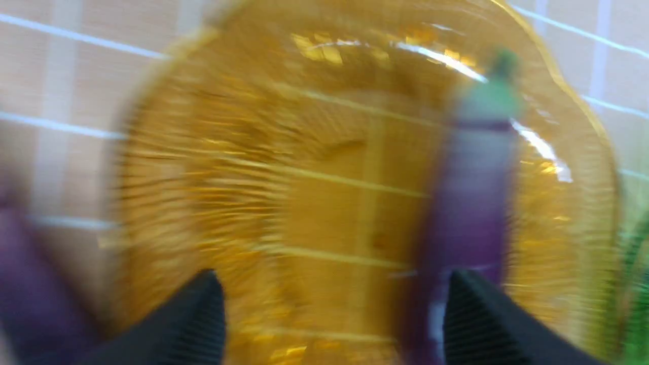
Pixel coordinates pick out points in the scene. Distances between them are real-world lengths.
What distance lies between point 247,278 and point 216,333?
0.353 ft

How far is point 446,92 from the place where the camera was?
223 millimetres

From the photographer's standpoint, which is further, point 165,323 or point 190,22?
point 190,22

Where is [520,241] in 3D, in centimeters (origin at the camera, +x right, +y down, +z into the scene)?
(10.8, 3.0, 25.6)

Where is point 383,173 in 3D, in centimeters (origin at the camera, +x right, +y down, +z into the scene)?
(2.9, -0.7, 23.4)

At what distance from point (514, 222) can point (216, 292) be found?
0.651ft

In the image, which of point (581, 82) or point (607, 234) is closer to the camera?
point (607, 234)

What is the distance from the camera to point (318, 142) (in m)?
0.224

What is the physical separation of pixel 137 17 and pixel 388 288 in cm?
17.3

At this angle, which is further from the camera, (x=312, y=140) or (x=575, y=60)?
(x=575, y=60)

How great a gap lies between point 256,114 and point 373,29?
0.066 meters

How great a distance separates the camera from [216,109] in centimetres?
20.0

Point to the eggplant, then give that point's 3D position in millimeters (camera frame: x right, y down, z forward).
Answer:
(471,203), at (65, 7, 205)

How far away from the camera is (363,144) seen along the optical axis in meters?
0.231

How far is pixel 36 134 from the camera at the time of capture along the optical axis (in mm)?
187

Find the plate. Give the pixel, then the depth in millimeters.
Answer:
(253, 177), 215 millimeters

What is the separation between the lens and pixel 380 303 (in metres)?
0.234

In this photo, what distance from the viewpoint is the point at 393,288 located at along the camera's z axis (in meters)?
0.235

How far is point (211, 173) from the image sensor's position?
0.205m
